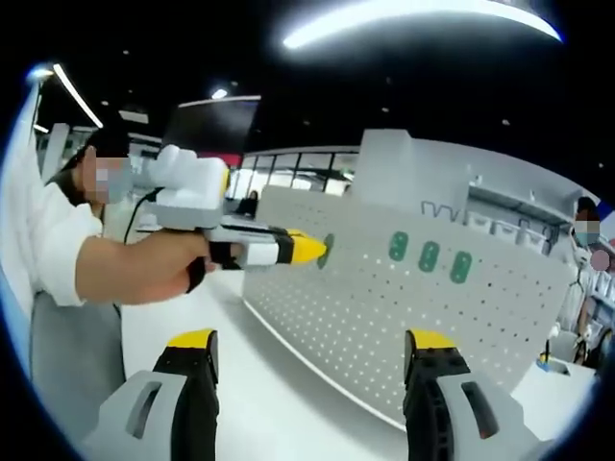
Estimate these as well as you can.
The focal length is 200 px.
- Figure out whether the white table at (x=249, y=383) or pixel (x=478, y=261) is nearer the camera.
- Pixel (x=478, y=261).
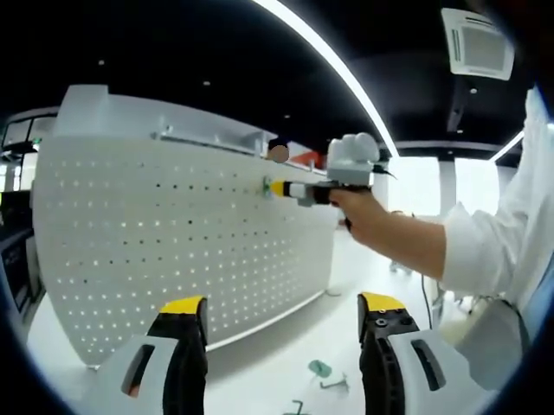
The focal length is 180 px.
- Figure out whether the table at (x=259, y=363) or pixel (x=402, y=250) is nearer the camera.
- Pixel (x=402, y=250).
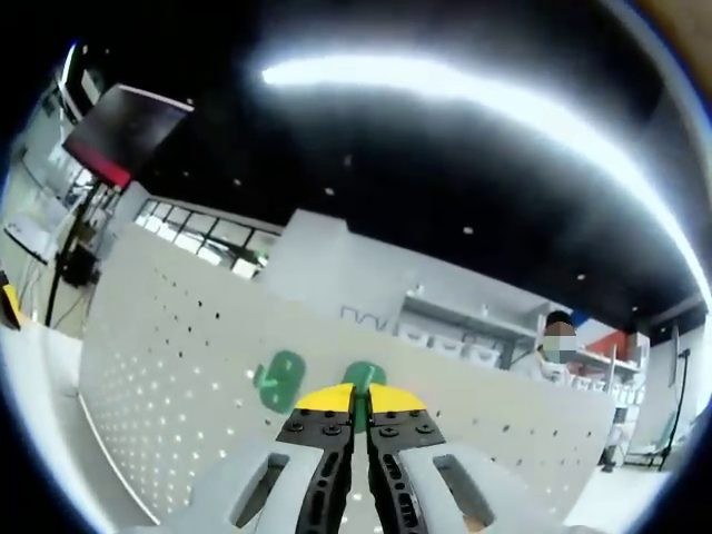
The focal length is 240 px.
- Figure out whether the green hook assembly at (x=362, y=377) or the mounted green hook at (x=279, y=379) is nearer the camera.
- The green hook assembly.
